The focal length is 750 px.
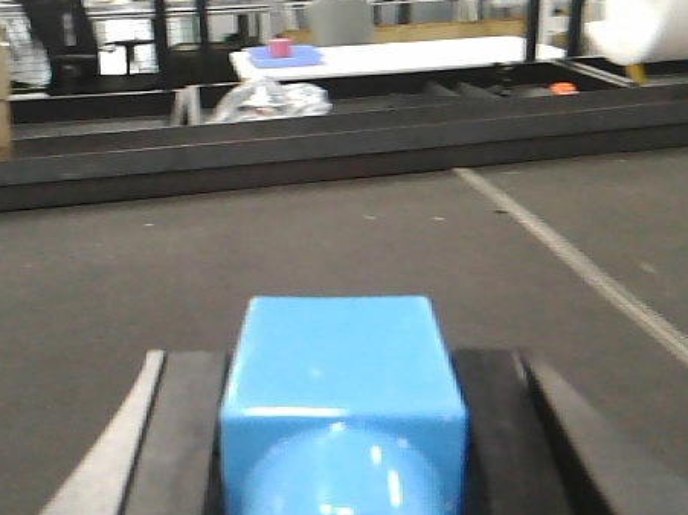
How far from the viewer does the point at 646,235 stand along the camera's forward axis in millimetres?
934

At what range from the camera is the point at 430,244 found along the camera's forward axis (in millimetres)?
922

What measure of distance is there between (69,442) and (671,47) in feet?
4.689

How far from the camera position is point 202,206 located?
3.487ft

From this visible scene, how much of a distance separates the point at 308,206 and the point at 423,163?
0.217 metres

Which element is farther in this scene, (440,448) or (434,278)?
(434,278)

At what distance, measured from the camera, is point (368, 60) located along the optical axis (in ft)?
7.549

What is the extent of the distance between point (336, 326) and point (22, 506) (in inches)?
20.08

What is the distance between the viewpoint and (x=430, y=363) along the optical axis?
3.98 inches

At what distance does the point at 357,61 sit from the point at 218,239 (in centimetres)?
145.5

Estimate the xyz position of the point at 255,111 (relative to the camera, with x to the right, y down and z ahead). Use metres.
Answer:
(-0.204, -0.336, 1.728)

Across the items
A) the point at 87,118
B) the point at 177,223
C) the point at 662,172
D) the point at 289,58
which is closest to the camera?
the point at 177,223

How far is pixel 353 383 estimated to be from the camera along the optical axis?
9.6 centimetres

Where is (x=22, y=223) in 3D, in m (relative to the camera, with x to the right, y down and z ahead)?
(-0.438, -0.047, 1.034)

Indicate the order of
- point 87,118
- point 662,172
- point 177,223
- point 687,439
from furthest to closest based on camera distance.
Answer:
point 87,118, point 662,172, point 177,223, point 687,439

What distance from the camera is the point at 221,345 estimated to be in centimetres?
72.1

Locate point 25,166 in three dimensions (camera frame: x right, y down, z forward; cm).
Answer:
(-43.3, -12.4, 102.6)

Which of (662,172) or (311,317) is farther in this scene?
(662,172)

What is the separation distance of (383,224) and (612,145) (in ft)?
1.592

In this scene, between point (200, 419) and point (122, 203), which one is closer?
point (200, 419)

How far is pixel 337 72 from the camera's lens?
6.971ft

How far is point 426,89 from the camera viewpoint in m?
1.919

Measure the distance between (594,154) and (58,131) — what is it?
1.136 m
